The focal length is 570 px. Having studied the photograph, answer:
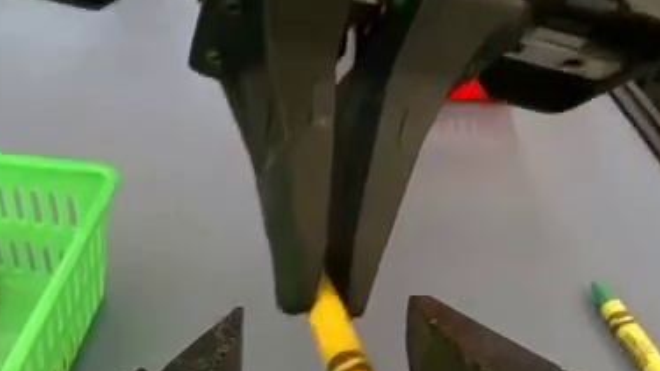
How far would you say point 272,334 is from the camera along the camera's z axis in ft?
0.72

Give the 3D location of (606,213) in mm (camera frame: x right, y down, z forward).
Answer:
(137, 15, 303)

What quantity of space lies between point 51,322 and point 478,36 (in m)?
0.14

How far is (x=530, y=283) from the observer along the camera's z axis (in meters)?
0.26

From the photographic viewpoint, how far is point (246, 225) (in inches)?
10.43

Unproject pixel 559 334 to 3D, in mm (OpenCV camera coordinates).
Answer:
(92, 61, 238)

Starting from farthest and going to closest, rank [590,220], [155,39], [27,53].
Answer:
[155,39] → [27,53] → [590,220]

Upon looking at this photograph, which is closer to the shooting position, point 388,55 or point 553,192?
point 388,55

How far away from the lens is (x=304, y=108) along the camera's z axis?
0.12 metres

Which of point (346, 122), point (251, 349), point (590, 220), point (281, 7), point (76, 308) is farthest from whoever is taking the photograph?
point (590, 220)

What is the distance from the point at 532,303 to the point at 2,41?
0.37 metres

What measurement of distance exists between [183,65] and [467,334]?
1.069ft

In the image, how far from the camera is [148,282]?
0.759ft

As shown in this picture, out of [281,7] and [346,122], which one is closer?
[281,7]

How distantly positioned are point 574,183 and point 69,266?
0.856 feet

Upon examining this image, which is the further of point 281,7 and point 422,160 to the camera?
point 422,160

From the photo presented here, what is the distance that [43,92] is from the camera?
1.090 ft

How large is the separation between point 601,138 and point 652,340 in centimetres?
14.9

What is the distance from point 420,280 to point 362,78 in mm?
131

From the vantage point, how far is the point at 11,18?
1.320ft

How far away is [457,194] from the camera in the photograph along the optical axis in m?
0.30

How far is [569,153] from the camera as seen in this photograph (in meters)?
0.34

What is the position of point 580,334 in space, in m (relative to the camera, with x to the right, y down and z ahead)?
(0.100, 0.061, 0.240)
